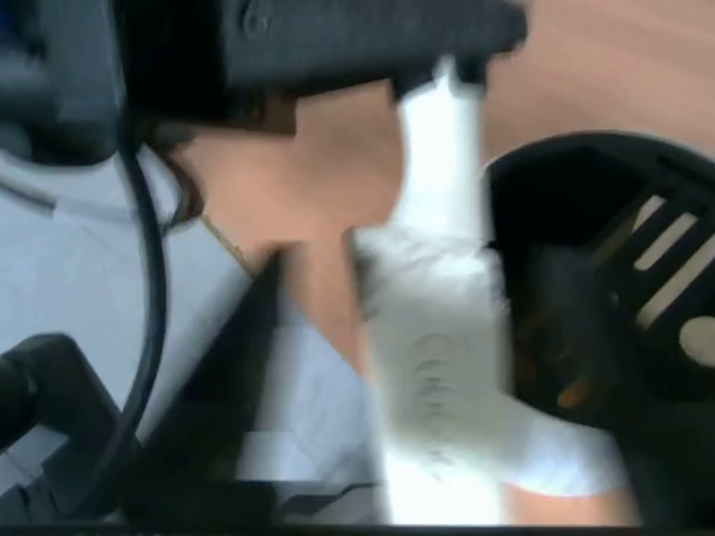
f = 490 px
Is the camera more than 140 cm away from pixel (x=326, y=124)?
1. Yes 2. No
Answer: 2. No
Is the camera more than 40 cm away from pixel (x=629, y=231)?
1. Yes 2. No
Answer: 2. No
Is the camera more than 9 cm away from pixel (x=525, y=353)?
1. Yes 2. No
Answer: 1. Yes
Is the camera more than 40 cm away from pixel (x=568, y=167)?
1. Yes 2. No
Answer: 2. No
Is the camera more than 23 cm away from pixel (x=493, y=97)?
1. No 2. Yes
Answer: 2. Yes
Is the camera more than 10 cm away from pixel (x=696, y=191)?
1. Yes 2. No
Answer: 1. Yes
